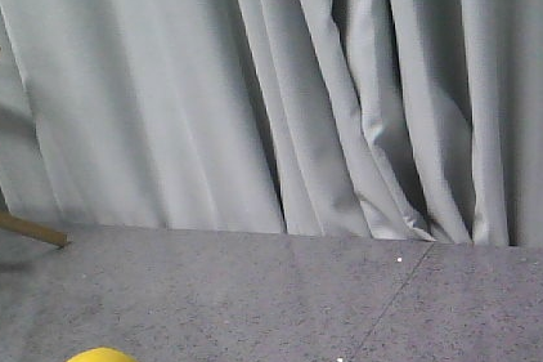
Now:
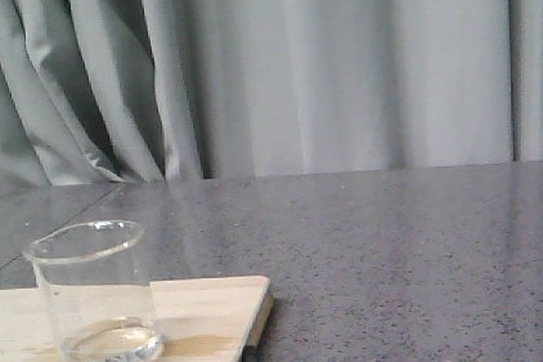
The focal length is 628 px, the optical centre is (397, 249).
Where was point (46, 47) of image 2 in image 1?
[379, 126]
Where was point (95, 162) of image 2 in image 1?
[412, 224]
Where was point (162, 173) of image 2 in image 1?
[470, 236]
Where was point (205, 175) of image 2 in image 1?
[510, 241]
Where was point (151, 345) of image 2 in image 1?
out of view
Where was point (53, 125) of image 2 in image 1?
[379, 190]
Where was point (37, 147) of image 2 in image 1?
[363, 203]
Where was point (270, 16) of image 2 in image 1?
out of view
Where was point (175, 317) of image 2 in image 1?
out of view
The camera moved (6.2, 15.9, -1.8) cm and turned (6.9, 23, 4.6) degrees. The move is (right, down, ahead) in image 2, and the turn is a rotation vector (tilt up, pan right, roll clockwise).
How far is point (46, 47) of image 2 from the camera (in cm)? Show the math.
Same point in image 1: (379, 126)
Lens distortion: small
Corrected for the turn = (379, 126) rotated by (-6.9, -23, -4.6) degrees = (104, 208)
Parallax in y = 208 − 47 = 161 px
Pixels from centre = 208 − 249 = -41 px
Depth = (focal length × move down − pixels from centre × move ahead) / parallax = (628 × 15.9 − (-41) × (-1.8)) / 161 = (9985.2 − 73.8) / 161 = 9911.4 / 161 = 61.6 cm
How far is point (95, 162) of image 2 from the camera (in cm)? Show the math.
Same point in image 1: (412, 224)
Lens distortion: small
Corrected for the turn = (412, 224) rotated by (-6.9, -23, -4.6) degrees = (149, 311)
Parallax in y = 311 − 162 = 149 px
Pixels from centre = 311 − 249 = 62 px
Depth = (focal length × move down − pixels from centre × move ahead) / parallax = (628 × 15.9 − 62 × (-1.8)) / 149 = (9985.2 − (-111.6)) / 149 = 10096.8 / 149 = 67.8 cm
